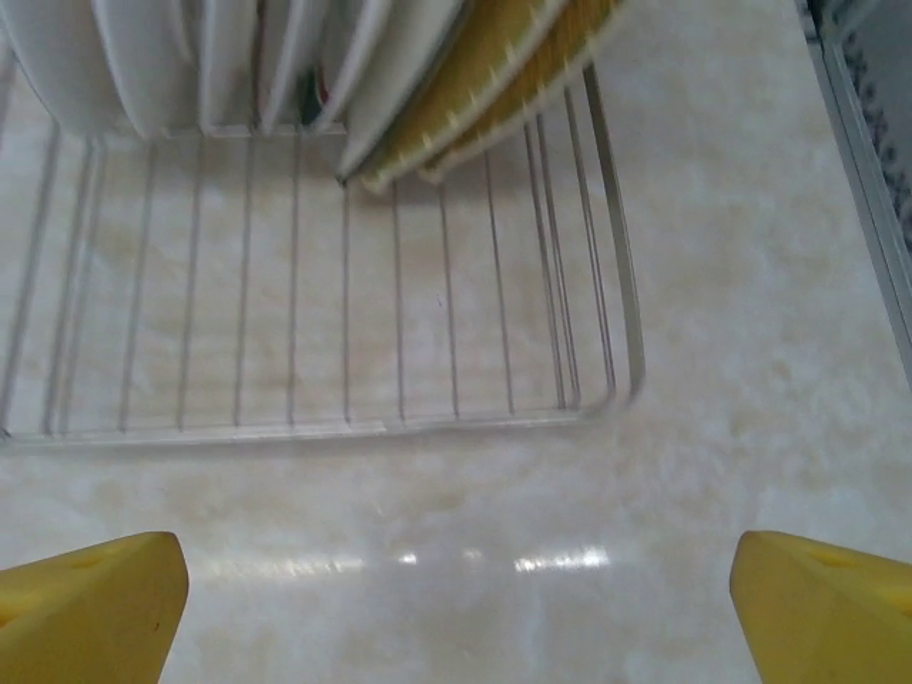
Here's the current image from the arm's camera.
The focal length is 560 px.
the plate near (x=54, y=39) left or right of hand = left
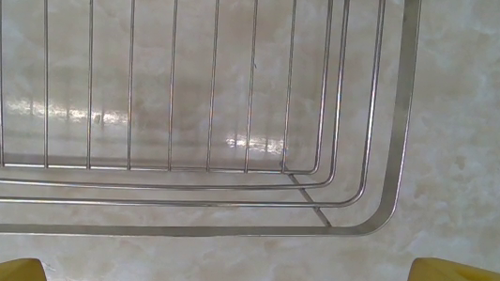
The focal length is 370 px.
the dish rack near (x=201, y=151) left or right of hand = left
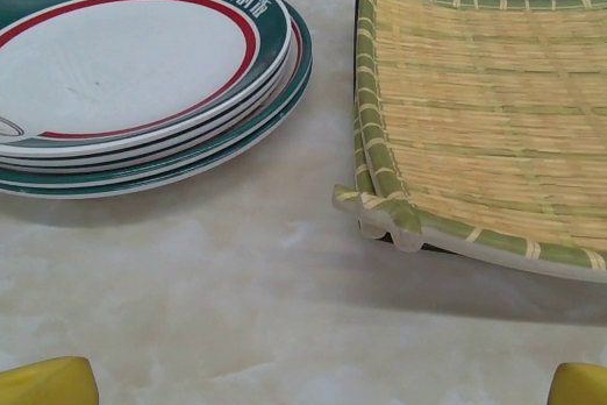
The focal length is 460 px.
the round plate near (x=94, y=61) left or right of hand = left
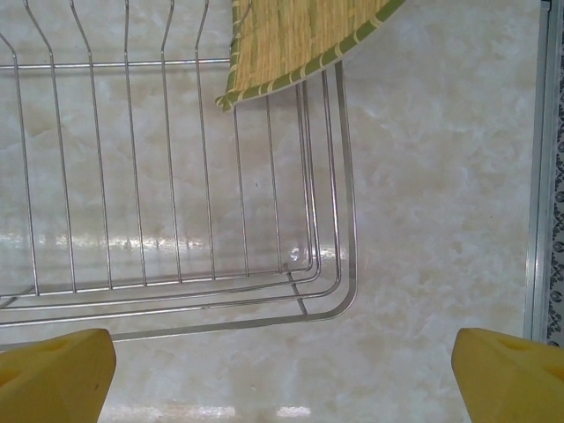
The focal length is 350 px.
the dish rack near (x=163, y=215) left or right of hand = left
